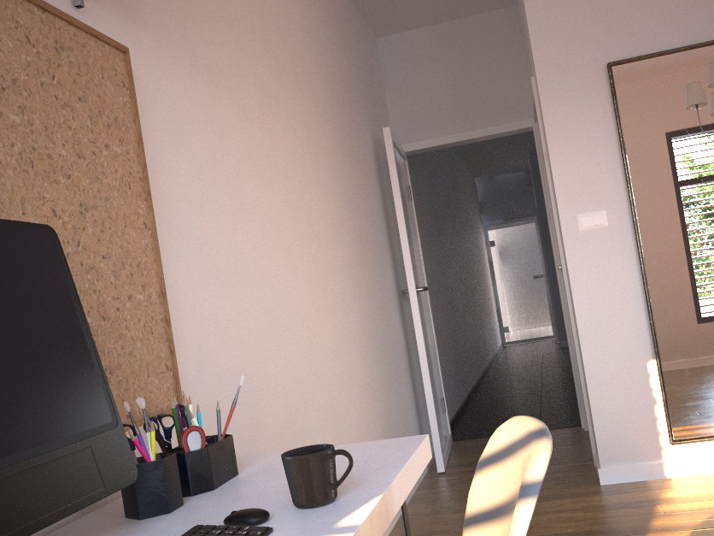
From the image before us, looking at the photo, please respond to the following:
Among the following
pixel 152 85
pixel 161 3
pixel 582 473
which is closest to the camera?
pixel 152 85

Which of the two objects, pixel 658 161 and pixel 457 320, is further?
pixel 457 320

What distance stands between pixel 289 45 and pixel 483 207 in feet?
33.2

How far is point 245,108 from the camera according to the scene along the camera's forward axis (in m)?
2.58

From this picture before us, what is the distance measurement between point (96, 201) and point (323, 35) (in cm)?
257

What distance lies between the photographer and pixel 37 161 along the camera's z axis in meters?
1.37

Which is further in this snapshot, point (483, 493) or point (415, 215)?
point (415, 215)

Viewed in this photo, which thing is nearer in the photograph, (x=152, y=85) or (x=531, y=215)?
(x=152, y=85)

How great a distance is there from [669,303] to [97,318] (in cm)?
288

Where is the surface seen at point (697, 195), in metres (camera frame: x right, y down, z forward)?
(1.61, -0.34, 3.53)

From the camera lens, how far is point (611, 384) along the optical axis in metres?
3.62

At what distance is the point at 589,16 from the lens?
3.67 meters

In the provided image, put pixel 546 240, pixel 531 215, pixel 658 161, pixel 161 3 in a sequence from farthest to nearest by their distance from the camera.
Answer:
pixel 531 215
pixel 546 240
pixel 658 161
pixel 161 3

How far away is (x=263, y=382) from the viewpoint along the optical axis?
7.62 feet

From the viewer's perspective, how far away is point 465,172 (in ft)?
37.2

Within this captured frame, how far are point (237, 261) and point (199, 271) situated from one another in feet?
0.90

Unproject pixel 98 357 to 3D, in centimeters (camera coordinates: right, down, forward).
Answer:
(-40, 14, 117)

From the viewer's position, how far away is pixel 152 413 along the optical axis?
5.21 feet

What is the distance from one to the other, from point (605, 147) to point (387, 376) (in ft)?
5.23

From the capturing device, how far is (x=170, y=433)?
1360 millimetres

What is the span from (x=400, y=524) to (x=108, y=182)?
2490 mm

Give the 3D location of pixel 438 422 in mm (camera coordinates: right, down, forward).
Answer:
(504, 954, 4626)

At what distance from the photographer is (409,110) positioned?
5.36 m
